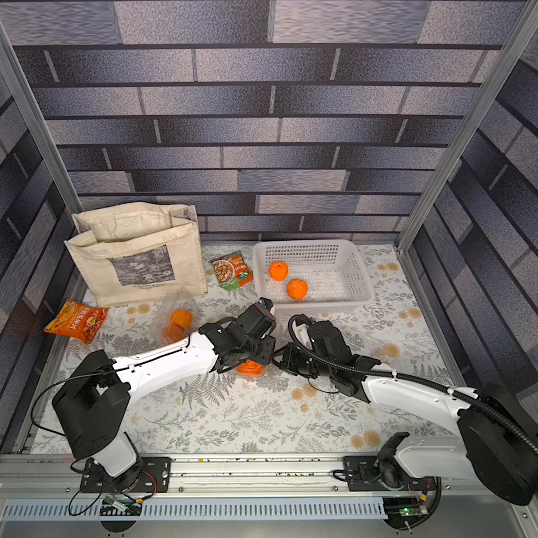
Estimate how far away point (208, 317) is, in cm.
103.7
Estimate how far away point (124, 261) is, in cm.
90.7
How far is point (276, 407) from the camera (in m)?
0.858
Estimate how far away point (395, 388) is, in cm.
56.1
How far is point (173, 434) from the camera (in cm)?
82.0
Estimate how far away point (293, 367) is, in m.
0.759
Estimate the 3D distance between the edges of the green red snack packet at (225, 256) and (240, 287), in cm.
12.6
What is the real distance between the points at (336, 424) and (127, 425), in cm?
53.5
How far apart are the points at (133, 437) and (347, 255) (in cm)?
84.1
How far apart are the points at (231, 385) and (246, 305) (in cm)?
27.0
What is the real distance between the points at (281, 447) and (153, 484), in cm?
30.9
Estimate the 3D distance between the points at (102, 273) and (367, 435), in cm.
83.7
